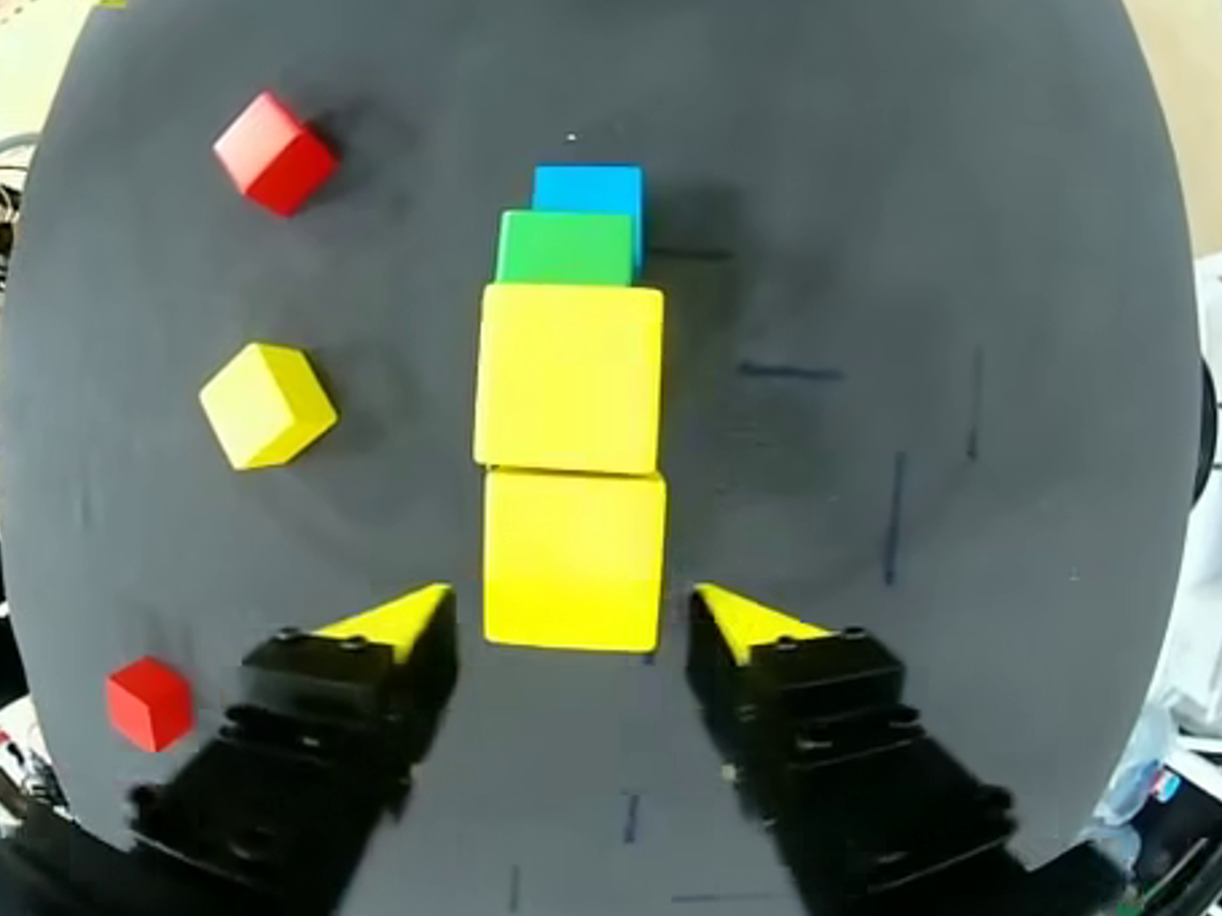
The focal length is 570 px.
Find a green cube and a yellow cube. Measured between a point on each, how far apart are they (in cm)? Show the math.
Green cube: at (541, 245), depth ≈ 12.3 cm
Yellow cube: at (570, 541), depth ≈ 9.1 cm
Gap in the image plane ≈ 5.7 cm
Depth gap = 12.3 - 9.1 = 3.2 cm
Distance = sqrt(gap in the image plane^2 + depth gap^2) = sqrt(5.7^2 + 3.2^2) = 6.5 cm
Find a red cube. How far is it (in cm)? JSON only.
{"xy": [272, 159], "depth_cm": 15.9}
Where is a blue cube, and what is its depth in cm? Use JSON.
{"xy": [613, 192], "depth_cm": 15.0}
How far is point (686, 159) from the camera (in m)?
0.181
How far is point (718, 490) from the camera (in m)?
0.178
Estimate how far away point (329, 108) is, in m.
0.188
